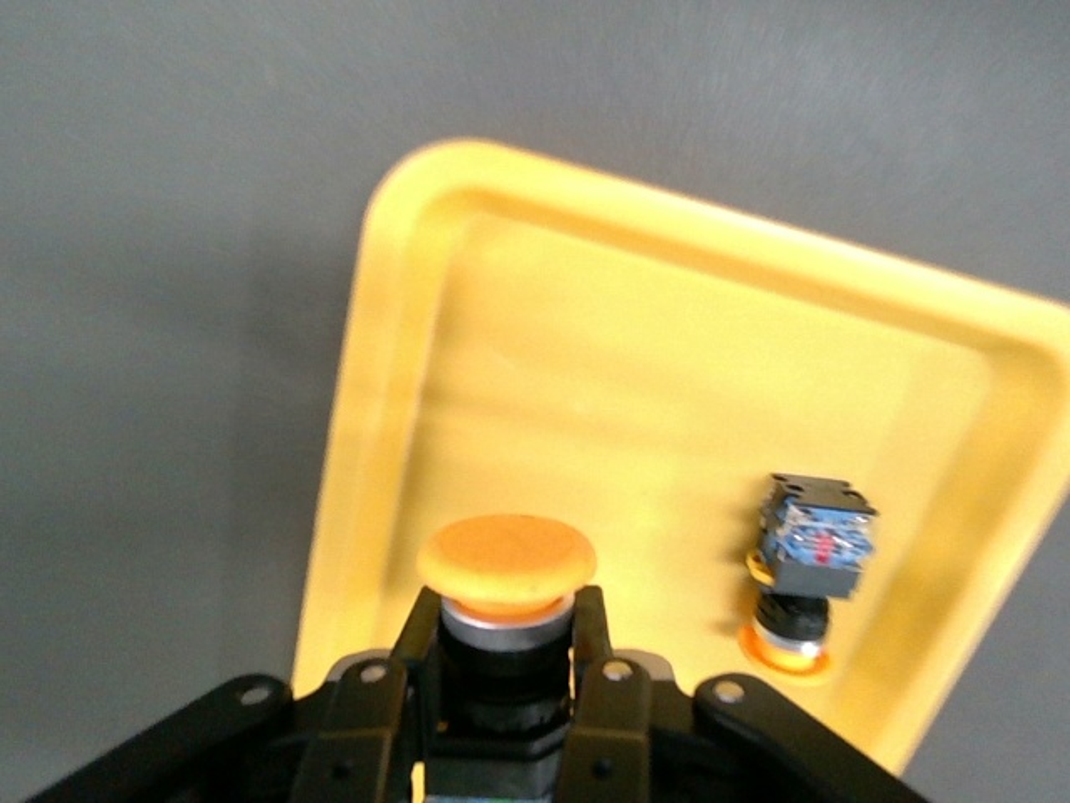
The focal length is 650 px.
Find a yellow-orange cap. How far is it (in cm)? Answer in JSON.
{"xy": [504, 567], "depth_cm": 13.8}
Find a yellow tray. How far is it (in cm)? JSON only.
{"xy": [599, 352], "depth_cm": 25.5}
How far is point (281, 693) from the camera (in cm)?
11.1
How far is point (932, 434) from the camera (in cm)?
25.8
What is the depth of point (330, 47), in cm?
22.8
